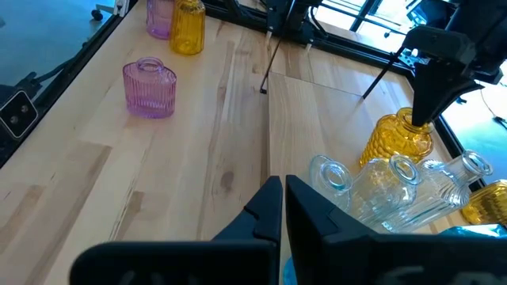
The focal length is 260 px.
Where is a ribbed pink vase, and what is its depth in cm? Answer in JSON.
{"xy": [148, 77], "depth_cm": 33.8}
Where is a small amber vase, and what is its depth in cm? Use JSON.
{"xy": [398, 138], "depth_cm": 33.0}
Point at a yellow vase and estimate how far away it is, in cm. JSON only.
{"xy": [485, 210], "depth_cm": 42.6}
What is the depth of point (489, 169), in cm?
25.2
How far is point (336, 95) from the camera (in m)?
0.485
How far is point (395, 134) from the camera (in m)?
0.333
